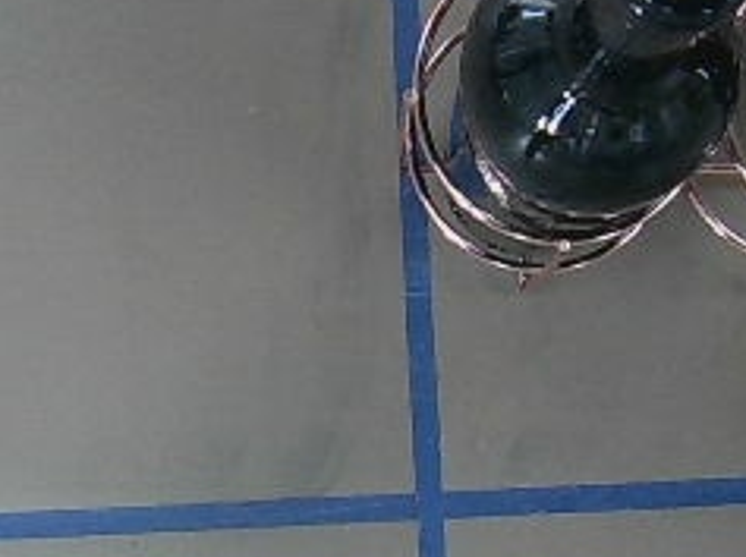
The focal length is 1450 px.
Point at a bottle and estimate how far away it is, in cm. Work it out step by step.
Location: (571, 158)
Endpoints: (468, 31), (739, 74)
Apparent size = √((739 − 468)² + (74 − 31)²) = 274 px
Actual size ≈ 6.8 cm
Distance from the camera = focal length × actual size ÷ apparent size = 1450 × 6.8 ÷ 274 = 36.0 cm
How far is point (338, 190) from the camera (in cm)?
52.3
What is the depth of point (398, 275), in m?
0.524
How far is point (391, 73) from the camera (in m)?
0.523
